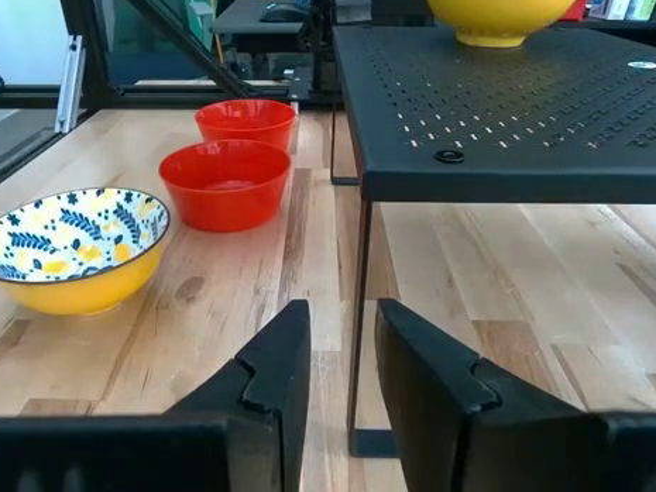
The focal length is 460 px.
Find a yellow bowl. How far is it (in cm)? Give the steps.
Pixel: (497, 13)
Edges: (436, 16), (560, 16)
Span in the image = 560 - 436 = 124 px
True span ≈ 8.4 cm
Distance from the camera = focal length × true span / span in the image = 460 × 8.4 / 124 = 31.2 cm
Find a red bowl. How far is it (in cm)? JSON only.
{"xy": [225, 175], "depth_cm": 46.7}
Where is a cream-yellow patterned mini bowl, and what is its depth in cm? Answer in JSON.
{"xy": [71, 251], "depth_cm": 34.6}
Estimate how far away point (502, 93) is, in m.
0.22
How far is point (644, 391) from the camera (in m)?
0.26
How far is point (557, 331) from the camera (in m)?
0.30
